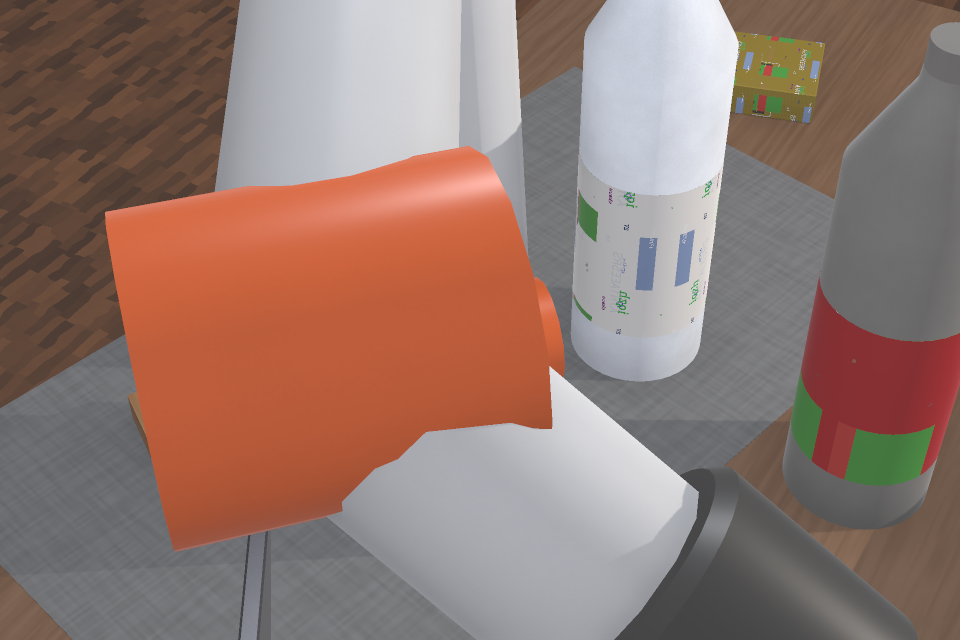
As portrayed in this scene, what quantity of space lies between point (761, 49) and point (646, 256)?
39.0 cm

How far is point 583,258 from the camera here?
0.92 m

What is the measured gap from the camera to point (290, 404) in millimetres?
237

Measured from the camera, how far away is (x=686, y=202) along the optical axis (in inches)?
34.14

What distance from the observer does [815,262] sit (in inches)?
41.37

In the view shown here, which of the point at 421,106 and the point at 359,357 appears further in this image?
the point at 421,106

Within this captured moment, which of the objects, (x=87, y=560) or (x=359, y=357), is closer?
(x=359, y=357)

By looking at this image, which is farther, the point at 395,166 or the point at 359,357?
the point at 395,166

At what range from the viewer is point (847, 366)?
796 millimetres

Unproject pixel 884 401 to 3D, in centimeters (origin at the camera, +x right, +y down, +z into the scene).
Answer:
(22.1, 4.5, 79.9)

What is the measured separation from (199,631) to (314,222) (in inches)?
24.44

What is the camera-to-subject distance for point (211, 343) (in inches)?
9.19

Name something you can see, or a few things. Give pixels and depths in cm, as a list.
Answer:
- box (776, 77): 117.7 cm

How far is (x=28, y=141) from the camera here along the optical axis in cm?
236.4

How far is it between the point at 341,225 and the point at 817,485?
2.193 feet

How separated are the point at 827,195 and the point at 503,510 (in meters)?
0.91

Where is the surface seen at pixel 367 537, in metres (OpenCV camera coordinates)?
(-0.020, 0.038, 0.259)

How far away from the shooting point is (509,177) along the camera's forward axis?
0.74 m
